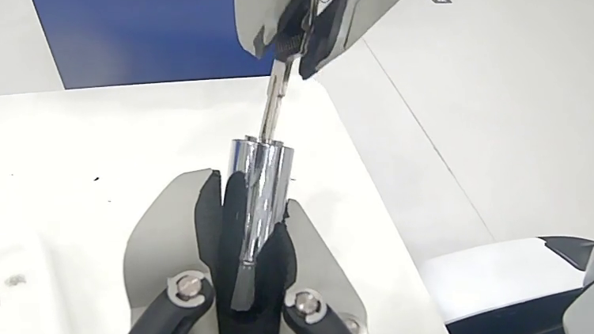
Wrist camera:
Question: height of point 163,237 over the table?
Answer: 28.3 cm

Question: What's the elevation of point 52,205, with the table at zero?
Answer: 0.0 cm

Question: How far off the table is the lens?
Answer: 36.5 cm

